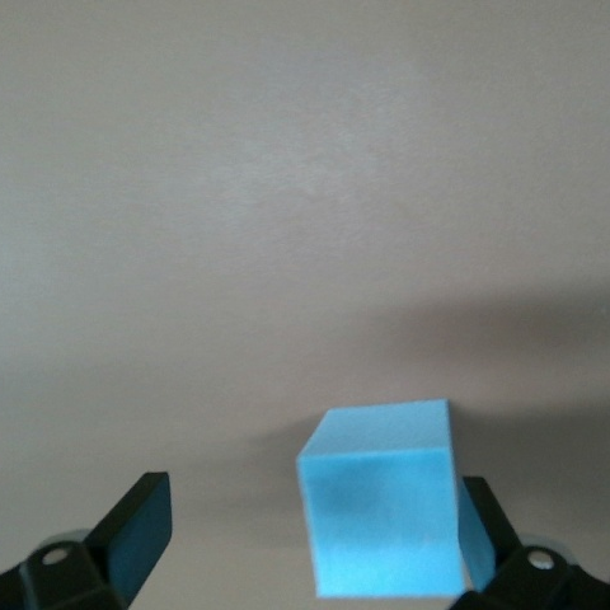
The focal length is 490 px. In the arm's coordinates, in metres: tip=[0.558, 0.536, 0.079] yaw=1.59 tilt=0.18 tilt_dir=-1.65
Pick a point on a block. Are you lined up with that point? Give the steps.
Block: pixel (381, 515)
Going straight down, the gripper lands at: (331, 462)
Gap right in the image ≈ 0.020 m
Gap up in the image ≈ -0.018 m
Image right, in the arm's axes = (cos(yaw), sin(yaw)) = (cos(1.59), sin(1.59)) = (-0.019, 1.000)
Image up, in the arm's axes = (-sin(yaw), cos(yaw)) = (-1.000, -0.019)
Move = gap right * image right + gap up * image up = 0.020 * (-0.019, 1.000) + (-0.018) * (-1.000, -0.019) = (0.018, 0.020) m
Goal = tip + move = (0.558, 0.536) + (0.018, 0.020) = (0.576, 0.556) m
Distance to move = sqrt(0.018^2 + 0.020^2) = 0.027 m
Lined up (within 0.02 m)? 0.027 >= 0.02, so no
